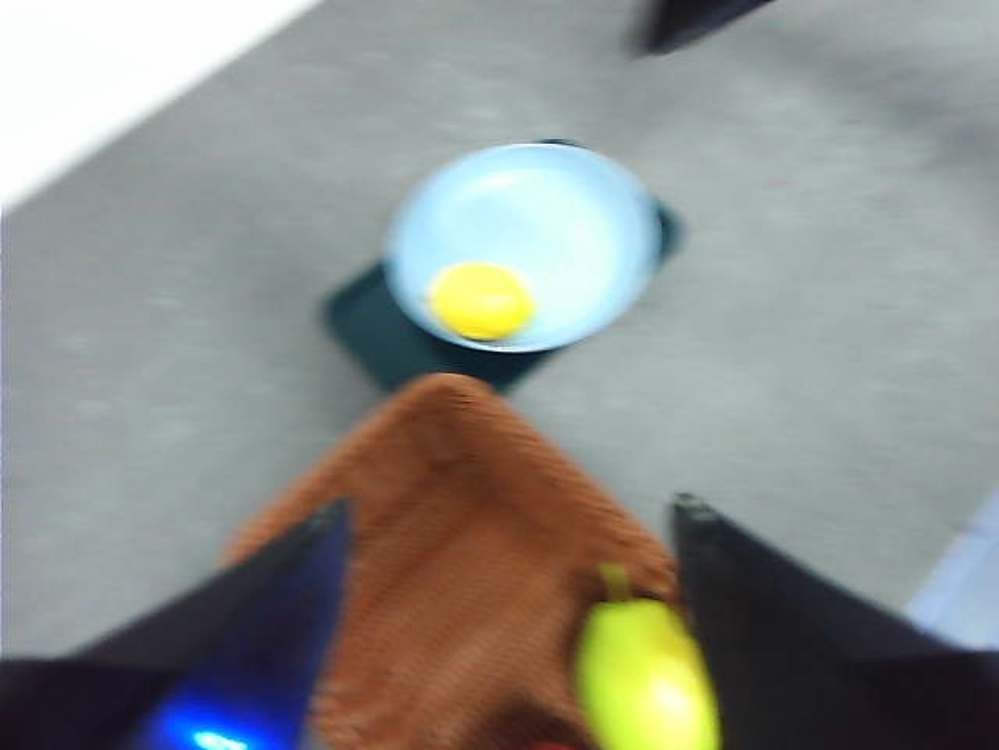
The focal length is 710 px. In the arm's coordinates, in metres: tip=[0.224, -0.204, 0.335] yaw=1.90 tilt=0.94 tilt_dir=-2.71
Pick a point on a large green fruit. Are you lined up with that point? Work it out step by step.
Large green fruit: pixel (650, 682)
Where the gripper would land if lowered vertically: (591, 722)
Error right in the picture ≈ 0.030 m
Error up in the picture ≈ 0.014 m
Picture right, in the arm's axes = (cos(yaw), sin(yaw)) = (cos(1.90), sin(1.90)) = (-0.323, 0.946)
Picture up, in the arm's axes = (-sin(yaw), cos(yaw)) = (-0.946, -0.323)
Move = error right × picture right + error up × picture up = 0.030 × (-0.323, 0.946) + 0.014 × (-0.946, -0.323) = (-0.023, 0.024) m
Goal = tip + move = (0.224, -0.204) + (-0.023, 0.024) = (0.201, -0.180) m
Length of the move = √((-0.023)² + 0.024²) = 0.033 m
Lined up (within 0.02 m)? 0.033 ≥ 0.02, so no
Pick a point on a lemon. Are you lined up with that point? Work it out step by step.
Lemon: pixel (481, 302)
Where the gripper would land if lowered vertically: (591, 722)
Error right in the picture ≈ -0.060 m
Error up in the picture ≈ 0.265 m
Picture right, in the arm's axes = (cos(yaw), sin(yaw)) = (cos(1.90), sin(1.90)) = (-0.323, 0.946)
Picture up, in the arm's axes = (-sin(yaw), cos(yaw)) = (-0.946, -0.323)
Move = error right × picture right + error up × picture up = -0.060 × (-0.323, 0.946) + 0.265 × (-0.946, -0.323) = (-0.231, -0.142) m
Goal = tip + move = (0.224, -0.204) + (-0.231, -0.142) = (-0.007, -0.346) m
Length of the move = √((-0.231)² + (-0.142)²) = 0.271 m
Lined up (within 0.02 m)? 0.271 ≥ 0.02, so no
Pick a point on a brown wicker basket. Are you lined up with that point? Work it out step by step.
Brown wicker basket: pixel (453, 533)
Where the gripper would land if lowered vertically: (591, 722)
Error right in the picture ≈ -0.085 m
Error up in the picture ≈ 0.119 m
Picture right, in the arm's axes = (cos(yaw), sin(yaw)) = (cos(1.90), sin(1.90)) = (-0.323, 0.946)
Picture up, in the arm's axes = (-sin(yaw), cos(yaw)) = (-0.946, -0.323)
Move = error right × picture right + error up × picture up = -0.085 × (-0.323, 0.946) + 0.119 × (-0.946, -0.323) = (-0.085, -0.119) m
Goal = tip + move = (0.224, -0.204) + (-0.085, -0.119) = (0.139, -0.323) m
Length of the move = √((-0.085)² + (-0.119)²) = 0.146 m
Lined up (within 0.02 m)? 0.146 ≥ 0.02, so no
